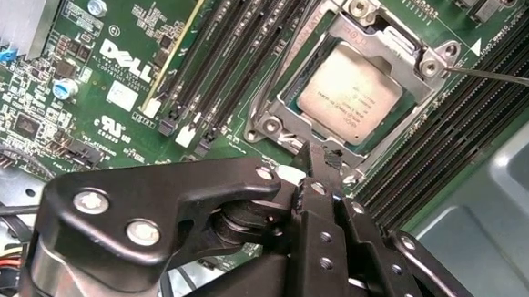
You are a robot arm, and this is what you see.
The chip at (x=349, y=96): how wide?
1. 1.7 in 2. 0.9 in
1
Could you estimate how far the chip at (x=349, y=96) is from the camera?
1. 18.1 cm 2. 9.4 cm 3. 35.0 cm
1
